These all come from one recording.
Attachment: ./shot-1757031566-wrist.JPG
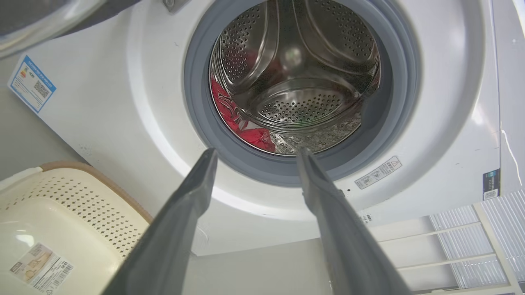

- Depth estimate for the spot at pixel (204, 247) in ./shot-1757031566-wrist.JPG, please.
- ~57.0cm.
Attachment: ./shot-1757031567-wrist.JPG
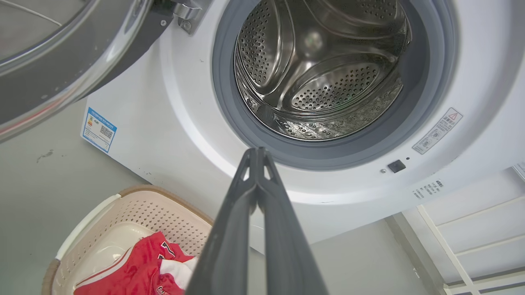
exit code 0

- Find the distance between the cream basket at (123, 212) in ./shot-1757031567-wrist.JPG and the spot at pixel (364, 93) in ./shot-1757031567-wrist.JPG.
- ~77.5cm.
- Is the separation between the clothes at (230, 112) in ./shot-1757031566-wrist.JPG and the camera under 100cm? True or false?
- True.
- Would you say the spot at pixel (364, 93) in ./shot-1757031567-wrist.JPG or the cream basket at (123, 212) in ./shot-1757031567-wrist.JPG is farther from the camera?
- The spot at pixel (364, 93) in ./shot-1757031567-wrist.JPG.
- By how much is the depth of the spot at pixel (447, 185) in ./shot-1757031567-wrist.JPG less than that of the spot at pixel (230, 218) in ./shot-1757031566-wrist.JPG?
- 12.3cm.
